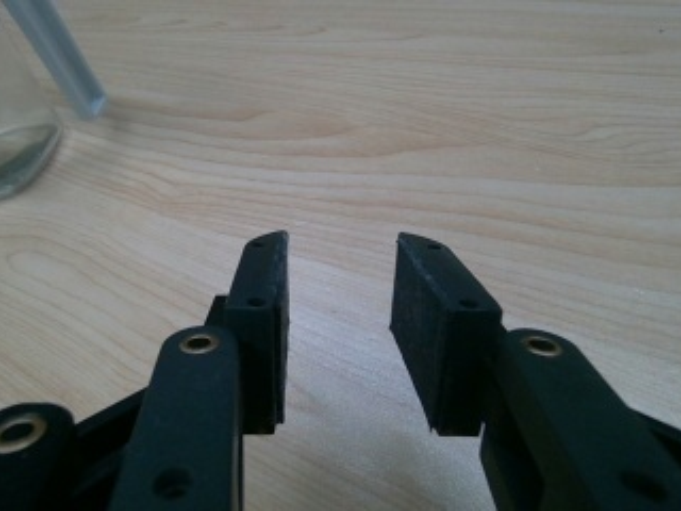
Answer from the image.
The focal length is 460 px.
the surface at [658, 58] distance from viewpoint (metres) = 0.244
sensor-to-surface at [35, 250] distance (metres) = 0.195
the surface at [305, 463] depth from viewpoint (metres) = 0.130
the surface at [603, 107] depth from viewpoint (metres) = 0.222
camera range to the surface at [424, 397] (metres) = 0.087
distance between the surface at [424, 397] and the surface at [658, 58] (metres) = 0.247
